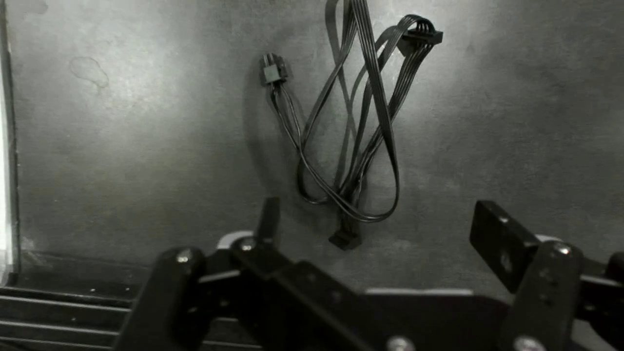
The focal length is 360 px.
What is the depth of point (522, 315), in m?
0.077
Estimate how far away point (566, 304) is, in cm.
8.4
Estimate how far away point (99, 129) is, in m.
0.269
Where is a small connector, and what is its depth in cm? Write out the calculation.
Location: (274, 73)
Opposite edges: (268, 53), (275, 82)
Span in pixels = sqrt((275 - 268)^2 + (82 - 53)^2) = 30 px
Physical span: about 2.3 cm
Distance = focal length * physical span / span in pixels = 360 * 2.3 / 30 = 27.6 cm
